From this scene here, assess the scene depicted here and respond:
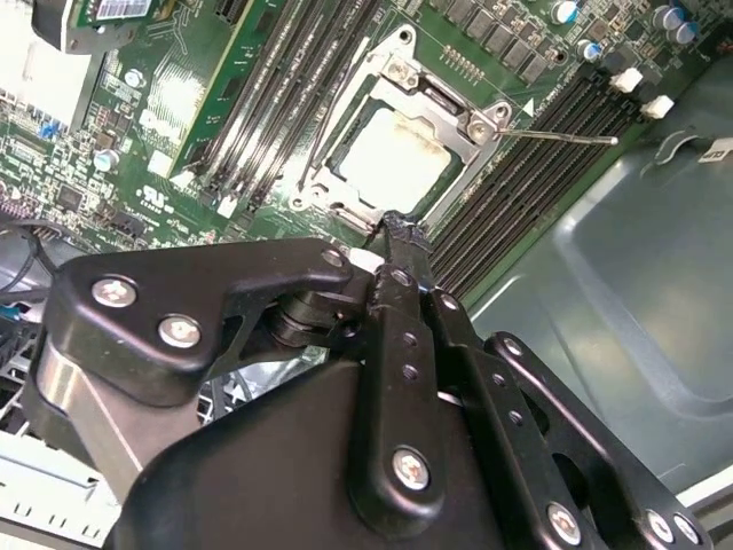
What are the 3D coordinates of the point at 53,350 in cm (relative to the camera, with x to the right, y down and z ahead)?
(-4.7, 1.2, 6.7)

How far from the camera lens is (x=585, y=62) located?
198 millimetres

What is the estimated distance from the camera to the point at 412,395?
77 mm

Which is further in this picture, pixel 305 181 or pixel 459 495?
pixel 305 181

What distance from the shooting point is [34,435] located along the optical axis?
0.23 metres

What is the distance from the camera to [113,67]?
20.4cm

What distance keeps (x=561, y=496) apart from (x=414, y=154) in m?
0.17

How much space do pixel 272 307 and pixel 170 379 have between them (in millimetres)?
44

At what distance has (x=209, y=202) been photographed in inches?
8.64

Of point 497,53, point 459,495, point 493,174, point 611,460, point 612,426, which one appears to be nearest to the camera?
point 459,495

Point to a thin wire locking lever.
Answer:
[561, 136]

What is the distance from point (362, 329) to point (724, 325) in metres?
0.12

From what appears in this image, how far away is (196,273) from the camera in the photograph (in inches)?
3.26

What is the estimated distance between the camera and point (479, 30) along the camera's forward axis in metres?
0.19

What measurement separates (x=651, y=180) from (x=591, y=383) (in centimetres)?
9.9

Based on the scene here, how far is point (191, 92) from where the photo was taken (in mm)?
209

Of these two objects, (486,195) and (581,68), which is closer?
(581,68)

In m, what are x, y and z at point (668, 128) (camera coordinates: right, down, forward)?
(0.138, -0.066, 0.205)
